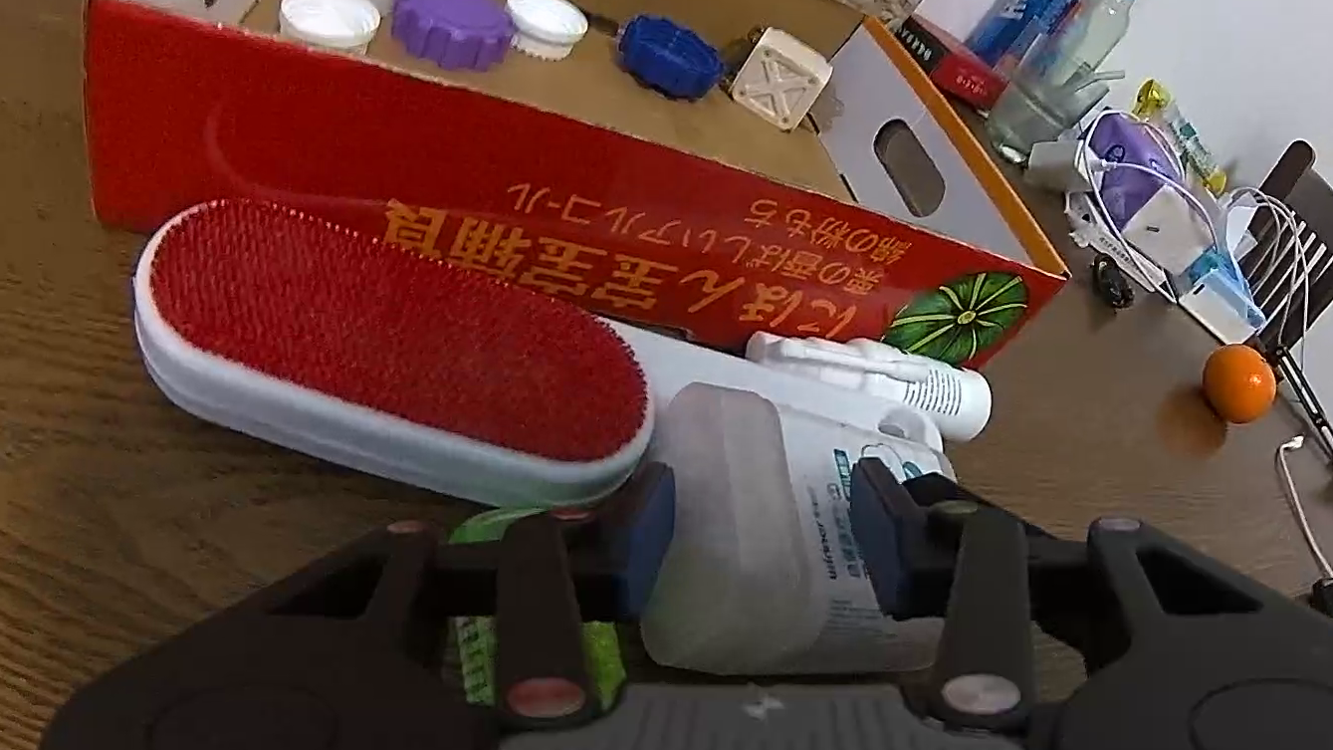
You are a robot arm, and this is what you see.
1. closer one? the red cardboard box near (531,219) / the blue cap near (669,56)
the red cardboard box
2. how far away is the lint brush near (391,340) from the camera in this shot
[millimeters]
around 149 millimeters
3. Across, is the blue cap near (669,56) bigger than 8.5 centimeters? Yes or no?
no
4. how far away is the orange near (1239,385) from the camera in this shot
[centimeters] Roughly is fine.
around 48 centimeters
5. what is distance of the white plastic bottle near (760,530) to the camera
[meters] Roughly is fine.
around 0.14 meters
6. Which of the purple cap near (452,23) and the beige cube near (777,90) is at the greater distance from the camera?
the beige cube
